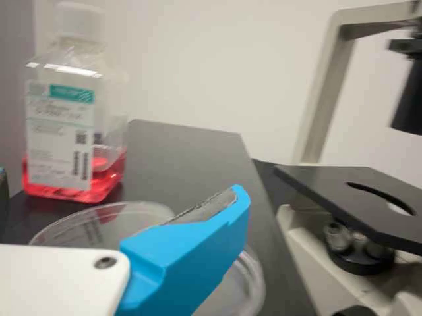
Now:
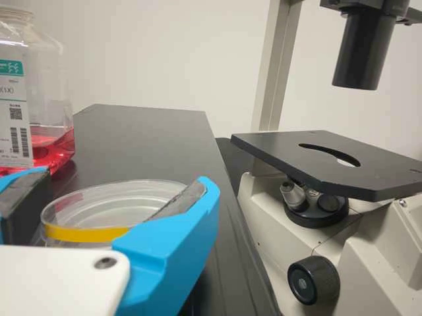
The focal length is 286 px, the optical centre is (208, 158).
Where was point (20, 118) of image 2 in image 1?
[85, 143]
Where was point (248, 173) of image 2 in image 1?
[287, 205]
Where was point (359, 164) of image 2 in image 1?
[414, 213]
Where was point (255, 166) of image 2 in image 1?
[296, 200]
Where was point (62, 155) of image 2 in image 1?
[113, 177]
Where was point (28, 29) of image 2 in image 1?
[100, 58]
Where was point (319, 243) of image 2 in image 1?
[364, 292]
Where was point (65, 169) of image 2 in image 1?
[113, 191]
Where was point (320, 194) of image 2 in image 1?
[367, 239]
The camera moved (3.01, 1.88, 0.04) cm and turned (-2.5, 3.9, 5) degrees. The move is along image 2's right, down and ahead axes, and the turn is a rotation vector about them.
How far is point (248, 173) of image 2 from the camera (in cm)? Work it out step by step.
Match in image 1: (287, 205)
Lens distortion: small
With the camera's turn undone = (287, 205) rotated by (2.5, -3.9, -5) degrees = (269, 186)
Disparity in x = 269 - 248 = 21 px
Pixels from centre = 269 - 208 = 61 px
Depth = (focal length * move right - pixels from centre * move ahead) / disparity = (286 * 3.01 - 61 * 0.04) / 21 = (860.86 - 2.44) / 21 = 858.42 / 21 = 40.9 cm
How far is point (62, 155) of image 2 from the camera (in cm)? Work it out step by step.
Match in image 1: (113, 177)
Lens distortion: small
With the camera's turn undone = (113, 177) rotated by (2.5, -3.9, -5) degrees = (93, 174)
Disparity in x = 93 - 62 = 31 px
Pixels from centre = 93 - 208 = -115 px
Depth = (focal length * move right - pixels from centre * move ahead) / disparity = (286 * 3.01 - (-115) * 0.04) / 31 = (860.86 - (-4.6)) / 31 = 865.46 / 31 = 27.9 cm
